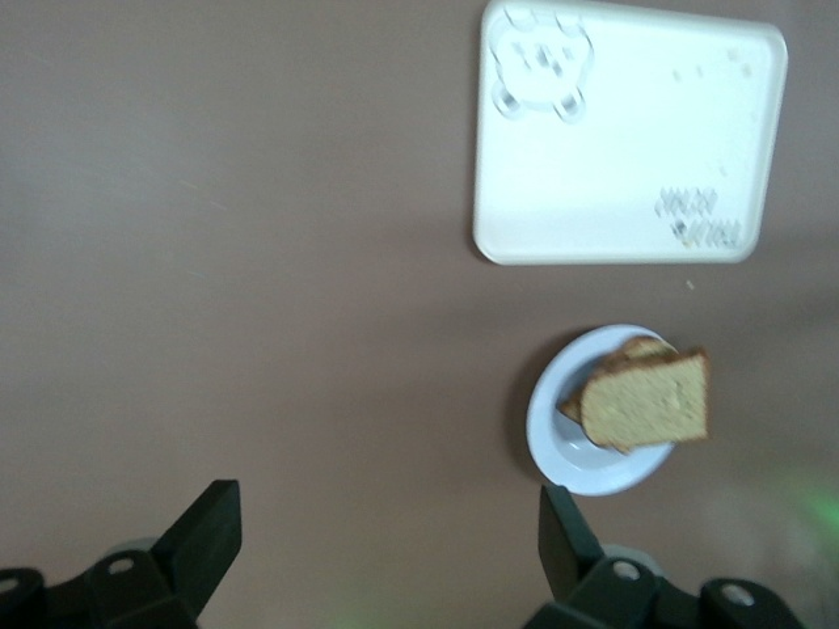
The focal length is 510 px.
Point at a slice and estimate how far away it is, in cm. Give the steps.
Position in the image: (648, 400)
Endpoints: (581, 411), (707, 392)
Apparent size = sqrt((707 - 581)^2 + (411 - 392)^2) = 127 px
Physical size: about 14.0 cm
Distance from the camera = focal length * physical size / apparent size = 510 * 14.0 / 127 = 56.2 cm
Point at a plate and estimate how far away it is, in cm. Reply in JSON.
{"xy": [593, 471], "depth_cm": 64.1}
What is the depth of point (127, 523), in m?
0.54
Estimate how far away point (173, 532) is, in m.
0.12
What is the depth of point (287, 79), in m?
0.48
